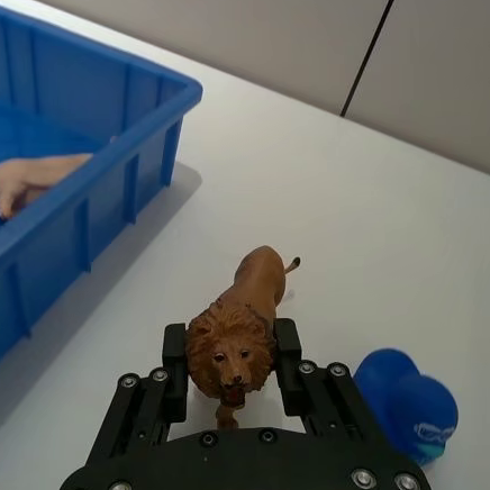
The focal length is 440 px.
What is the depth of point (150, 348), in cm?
21.2
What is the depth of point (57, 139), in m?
0.315
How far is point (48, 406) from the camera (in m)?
0.182
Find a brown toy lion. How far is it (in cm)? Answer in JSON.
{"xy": [230, 337], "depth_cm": 15.7}
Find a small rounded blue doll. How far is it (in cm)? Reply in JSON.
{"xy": [415, 410], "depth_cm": 17.3}
